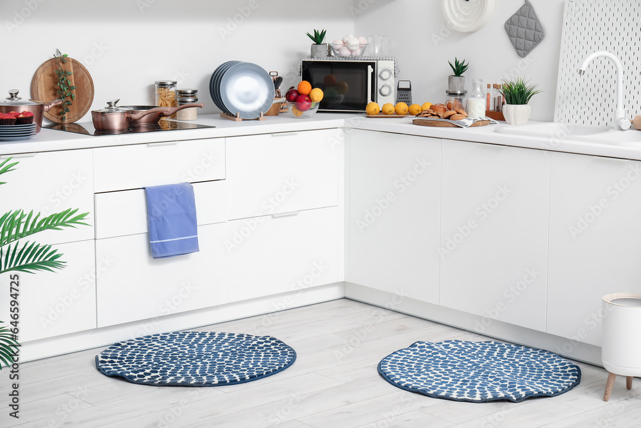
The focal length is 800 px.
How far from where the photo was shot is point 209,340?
3.21 m

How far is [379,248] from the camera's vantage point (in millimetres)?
3615

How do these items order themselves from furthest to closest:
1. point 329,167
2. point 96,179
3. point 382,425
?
point 329,167 > point 96,179 > point 382,425

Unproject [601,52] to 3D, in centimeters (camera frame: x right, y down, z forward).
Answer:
(110, -63, 314)

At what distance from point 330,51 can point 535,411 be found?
7.17 feet

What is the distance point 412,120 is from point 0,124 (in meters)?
1.71

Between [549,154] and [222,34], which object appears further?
[222,34]

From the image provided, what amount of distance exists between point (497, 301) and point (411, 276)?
17.8 inches

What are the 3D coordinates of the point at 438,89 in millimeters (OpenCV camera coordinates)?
(589, -623, 4008)

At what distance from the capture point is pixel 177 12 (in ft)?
12.4

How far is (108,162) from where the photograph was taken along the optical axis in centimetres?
301

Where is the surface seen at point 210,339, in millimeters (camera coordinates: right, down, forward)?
(-443, 504, 3227)

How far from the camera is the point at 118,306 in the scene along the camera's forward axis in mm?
3127

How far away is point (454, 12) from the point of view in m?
3.86

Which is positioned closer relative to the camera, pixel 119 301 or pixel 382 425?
pixel 382 425

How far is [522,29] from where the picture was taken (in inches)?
142

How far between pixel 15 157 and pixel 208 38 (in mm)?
1393

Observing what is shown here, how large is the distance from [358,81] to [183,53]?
859 millimetres

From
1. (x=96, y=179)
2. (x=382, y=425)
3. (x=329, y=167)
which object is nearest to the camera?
(x=382, y=425)

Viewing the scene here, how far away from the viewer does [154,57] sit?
148 inches

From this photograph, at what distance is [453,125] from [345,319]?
3.17ft

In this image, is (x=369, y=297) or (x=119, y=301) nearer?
(x=119, y=301)

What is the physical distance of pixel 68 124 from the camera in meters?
3.41
